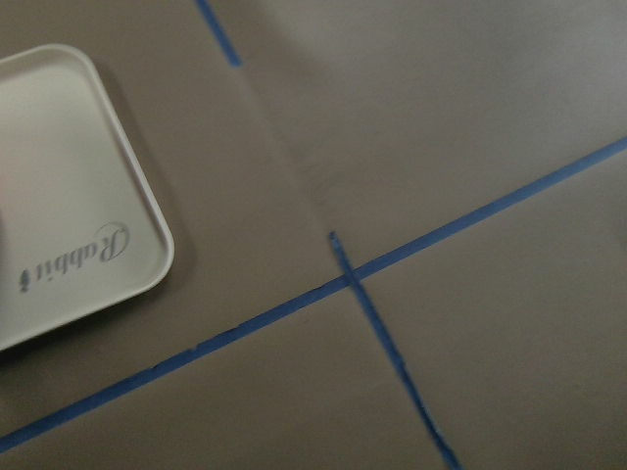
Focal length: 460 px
Operator: What is the distance between the camera and pixel <372, 137> (centimeters)?
Robot: 38.9 cm
Operator: depth from camera for pixel <473, 310>
Measure in centimeters.
Robot: 36.4 cm
Operator: camera to pixel <56, 381> distance pls
Measure in centimeters.
Robot: 32.8 cm
Operator: What's the z-distance of pixel <126, 88> from the camera (centimeters)?
Robot: 37.9 cm
Operator: camera to pixel <198, 154> distance pls
Measure in centimeters.
Robot: 37.3 cm
Operator: Let me know the depth of pixel <468, 125>. Measure in centimeters.
Robot: 39.9 cm
Operator: 20 cm — is pixel <570, 71> closer than that to the camera?
Robot: nope
Operator: If you stretched a string from pixel <570, 71> straight to pixel <468, 125>, how long would it be (centimeters)?
Robot: 11.8 cm
